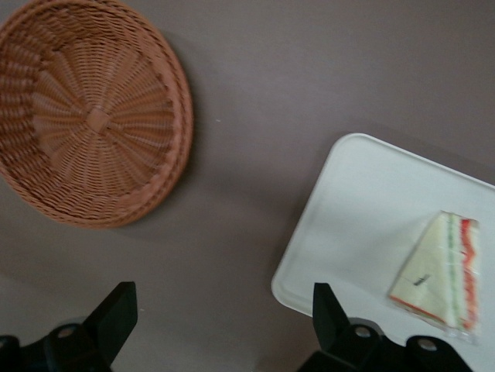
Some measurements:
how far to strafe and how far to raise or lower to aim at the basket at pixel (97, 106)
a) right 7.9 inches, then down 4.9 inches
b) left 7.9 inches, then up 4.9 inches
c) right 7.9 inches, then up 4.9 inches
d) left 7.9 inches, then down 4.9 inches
b) left 7.9 inches, then up 4.9 inches

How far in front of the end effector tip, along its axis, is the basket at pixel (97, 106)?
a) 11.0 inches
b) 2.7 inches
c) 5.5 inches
a) 11.0 inches

